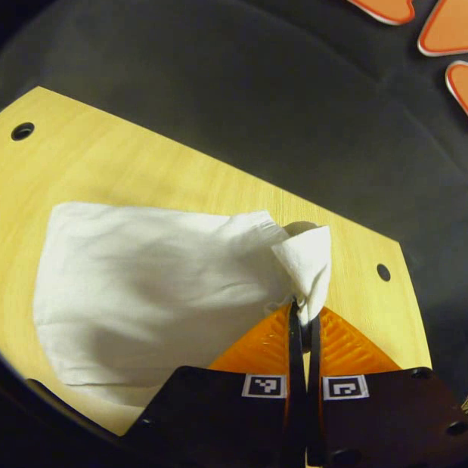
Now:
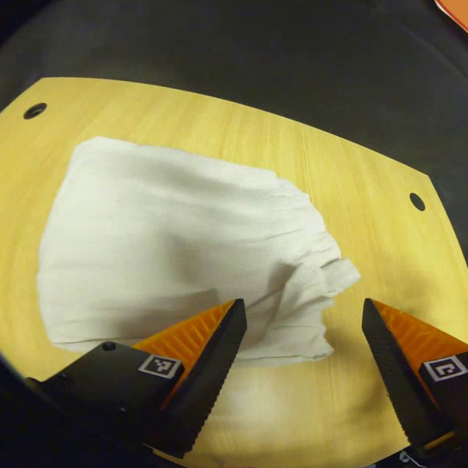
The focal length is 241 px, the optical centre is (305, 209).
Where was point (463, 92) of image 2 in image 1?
[448, 174]
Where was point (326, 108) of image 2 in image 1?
[308, 178]
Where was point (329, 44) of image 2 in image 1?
[324, 118]
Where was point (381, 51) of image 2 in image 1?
[374, 130]
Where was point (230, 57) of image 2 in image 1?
[223, 115]
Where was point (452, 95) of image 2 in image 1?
[436, 176]
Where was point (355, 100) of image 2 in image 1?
[338, 175]
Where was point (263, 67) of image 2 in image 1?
[254, 132]
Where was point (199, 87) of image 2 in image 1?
[189, 138]
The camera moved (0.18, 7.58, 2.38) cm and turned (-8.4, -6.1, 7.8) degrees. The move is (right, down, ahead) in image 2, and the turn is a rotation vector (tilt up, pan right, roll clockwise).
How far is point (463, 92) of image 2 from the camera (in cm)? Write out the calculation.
In image 1: (448, 174)
Lens distortion: too large to triangulate
Depth by eye ≈ 32.7 cm
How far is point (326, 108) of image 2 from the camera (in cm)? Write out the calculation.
In image 1: (308, 178)
Lens distortion: too large to triangulate
Depth by eye ≈ 40.1 cm
